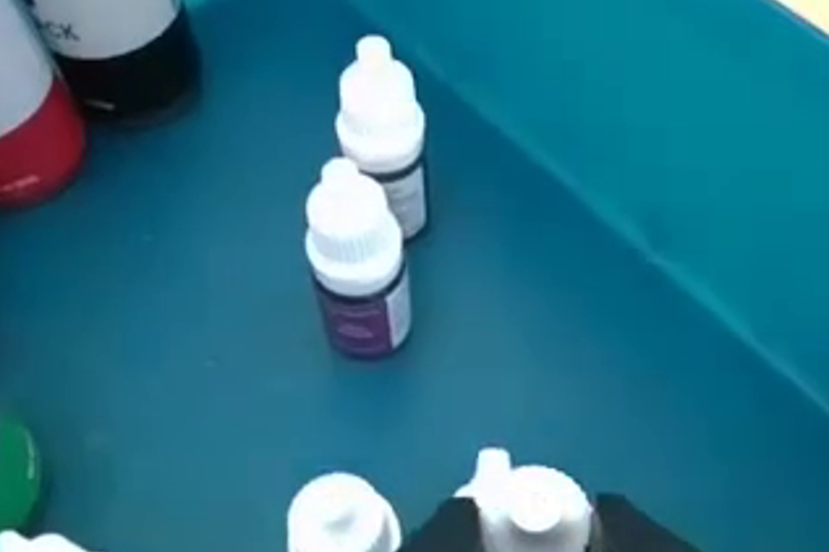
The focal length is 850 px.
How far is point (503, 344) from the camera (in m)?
0.19
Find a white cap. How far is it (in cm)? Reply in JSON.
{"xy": [343, 524], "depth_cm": 12.2}
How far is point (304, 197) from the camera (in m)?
0.20
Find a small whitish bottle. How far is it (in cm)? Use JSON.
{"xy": [380, 121], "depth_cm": 16.8}
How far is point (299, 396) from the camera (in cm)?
18.1
